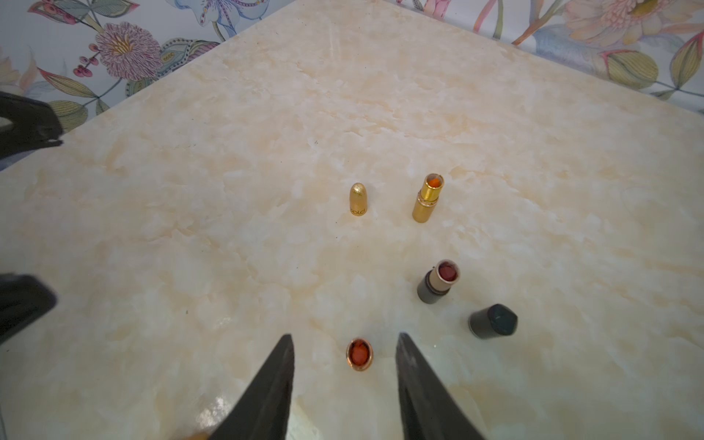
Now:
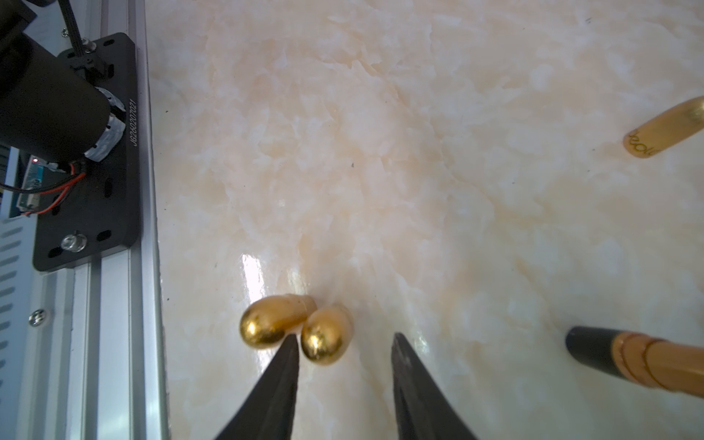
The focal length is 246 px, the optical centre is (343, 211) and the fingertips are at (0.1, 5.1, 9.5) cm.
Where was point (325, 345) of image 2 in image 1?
out of view
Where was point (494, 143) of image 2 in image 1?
[280, 246]
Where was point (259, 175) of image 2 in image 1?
[110, 362]
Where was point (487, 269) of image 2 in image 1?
[294, 338]
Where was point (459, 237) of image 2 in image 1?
[271, 325]
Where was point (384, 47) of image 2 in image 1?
[193, 211]
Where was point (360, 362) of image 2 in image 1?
out of view
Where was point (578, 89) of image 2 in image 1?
[319, 188]
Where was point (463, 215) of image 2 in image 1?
[270, 307]
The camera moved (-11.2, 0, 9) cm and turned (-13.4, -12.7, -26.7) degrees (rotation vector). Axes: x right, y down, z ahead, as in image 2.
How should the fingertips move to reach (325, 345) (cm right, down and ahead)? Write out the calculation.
Same point in image 1: out of view, so can't triangulate
Estimated depth ≈ 8.1 cm
Right of the camera ≈ -0.6 cm
Down from the camera ≈ 4.1 cm
From the fingertips = (right, down, depth) - fingertips = (-0.6, 4.1, 8.1) - (0.1, 5.1, 9.5) = (-0.7, -1.0, -1.4) cm
Is that point where the fingertips would close? maybe
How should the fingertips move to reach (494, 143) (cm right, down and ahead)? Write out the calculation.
Same point in image 1: (280, 246)
Lens distortion: small
Without the rotation = (280, 246) rotated by (13.4, 12.7, 26.7) degrees = (338, 171)
Shift in x = 338 - 494 = -156 px
Pixels from centre = 338 - 343 = -5 px
Depth = (focal length × move right - pixels from centre × move ahead) / shift = (246 × (-11.2) - (-5) × 9) / (-156) = (-2755.2 - (-45)) / (-156) = -2710.2 / (-156) = 17.4 cm
Right of the camera ≈ 10.7 cm
Down from the camera ≈ -4.5 cm
From the fingertips = (right, down, depth) - fingertips = (10.7, -4.5, 17.4) - (0.1, 5.1, 9.5) = (10.6, -9.6, 7.9) cm
Is that point where the fingertips would close? no
